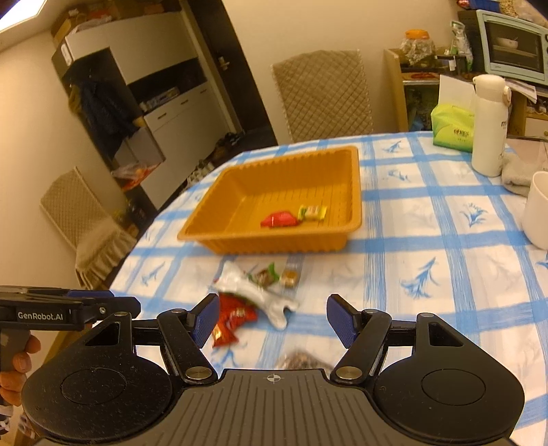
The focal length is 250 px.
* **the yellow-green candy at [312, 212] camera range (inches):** 16.0
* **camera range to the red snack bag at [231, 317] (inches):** 12.0
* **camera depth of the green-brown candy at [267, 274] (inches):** 13.5
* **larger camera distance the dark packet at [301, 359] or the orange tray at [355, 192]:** orange tray
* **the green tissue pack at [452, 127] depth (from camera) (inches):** 15.7
